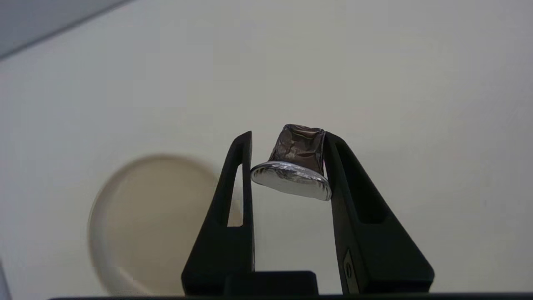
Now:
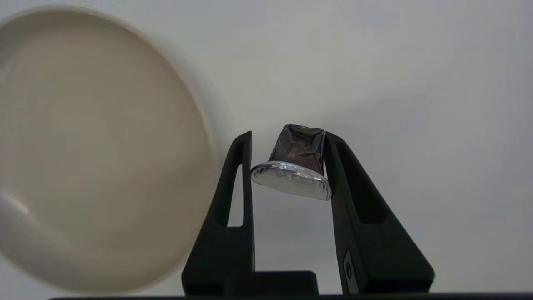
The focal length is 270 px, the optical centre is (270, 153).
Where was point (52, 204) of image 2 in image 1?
[142, 259]
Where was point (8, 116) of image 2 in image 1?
[123, 203]
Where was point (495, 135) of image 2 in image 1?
[409, 213]
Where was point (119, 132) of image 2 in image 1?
[190, 213]
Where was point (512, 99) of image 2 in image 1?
[415, 193]
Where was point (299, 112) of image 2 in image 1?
[296, 201]
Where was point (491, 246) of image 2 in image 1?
hidden
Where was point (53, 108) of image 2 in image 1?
[151, 198]
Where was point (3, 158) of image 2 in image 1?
[116, 229]
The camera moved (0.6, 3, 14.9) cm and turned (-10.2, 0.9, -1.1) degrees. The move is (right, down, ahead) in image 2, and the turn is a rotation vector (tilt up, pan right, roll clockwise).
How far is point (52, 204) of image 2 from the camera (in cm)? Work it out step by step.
Same point in image 1: (142, 259)
Lens distortion: small
With the camera's turn undone = (142, 259) rotated by (10.2, -0.9, 1.1) degrees = (142, 205)
Disparity in x = 142 - 52 = 90 px
Pixels from centre = 142 - 270 = -128 px
Depth = (focal length · move right - pixels from centre · move ahead) / disparity = (270 · 0.6 - (-128) · 14.9) / 90 = (162 - (-1907.2)) / 90 = 2069.2 / 90 = 23.0 cm
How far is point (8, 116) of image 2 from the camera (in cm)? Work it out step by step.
Same point in image 1: (123, 203)
Lens distortion: small
With the camera's turn undone = (123, 203) rotated by (10.2, -0.9, 1.1) degrees = (119, 152)
Disparity in x = 119 - 8 = 111 px
Pixels from centre = 119 - 270 = -151 px
Depth = (focal length · move right - pixels from centre · move ahead) / disparity = (270 · 0.6 - (-151) · 14.9) / 111 = (162 - (-2249.9)) / 111 = 2411.9 / 111 = 21.7 cm
